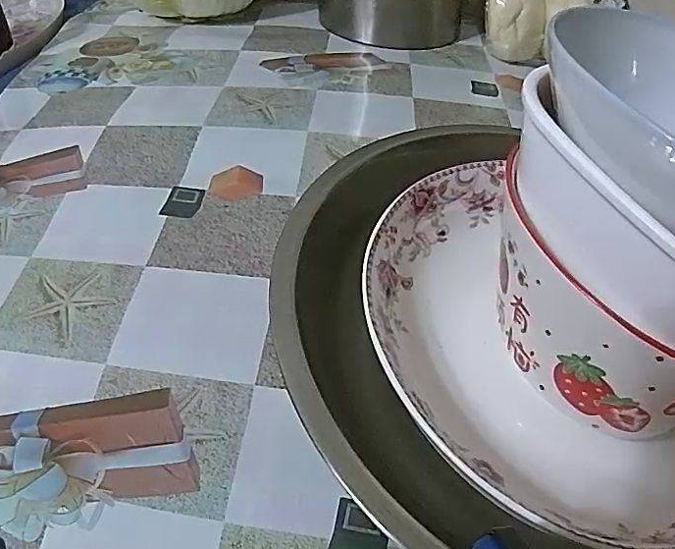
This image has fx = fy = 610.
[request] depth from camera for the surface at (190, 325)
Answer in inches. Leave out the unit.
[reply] 10.2
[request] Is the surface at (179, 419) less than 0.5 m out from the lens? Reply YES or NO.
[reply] YES
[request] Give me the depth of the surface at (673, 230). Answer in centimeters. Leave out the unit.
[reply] 12.5
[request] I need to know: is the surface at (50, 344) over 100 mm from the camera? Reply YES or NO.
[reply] YES
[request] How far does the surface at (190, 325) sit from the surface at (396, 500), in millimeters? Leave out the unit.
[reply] 146
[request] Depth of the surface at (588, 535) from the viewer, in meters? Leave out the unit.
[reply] 0.144
